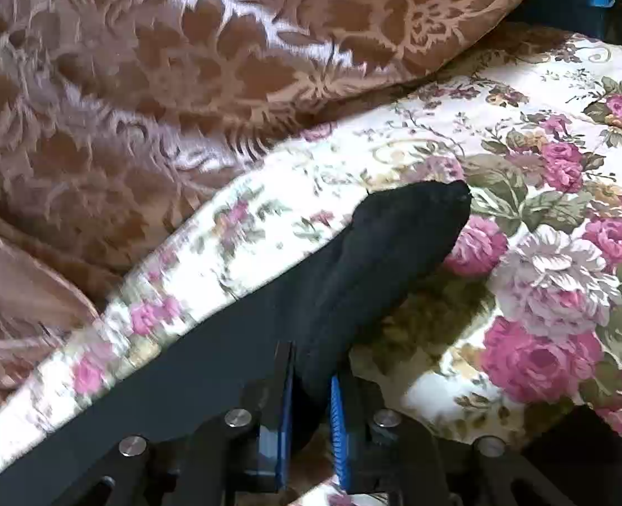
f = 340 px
At which pixel can you see any bedspread, and how far away, in mm? If something is missing from the image, reply 'null'. Answer: 597,233, 154 millimetres
